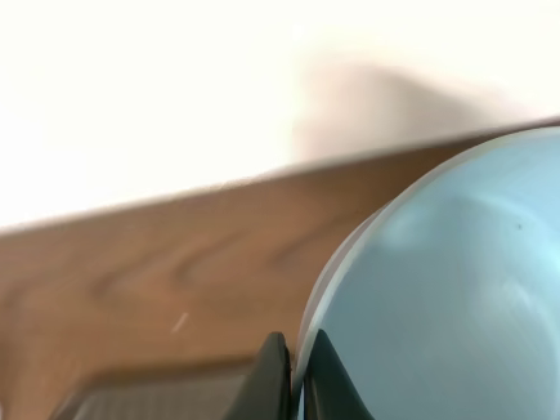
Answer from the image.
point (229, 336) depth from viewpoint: 407mm.
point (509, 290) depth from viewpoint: 122mm.
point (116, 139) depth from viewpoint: 400mm.
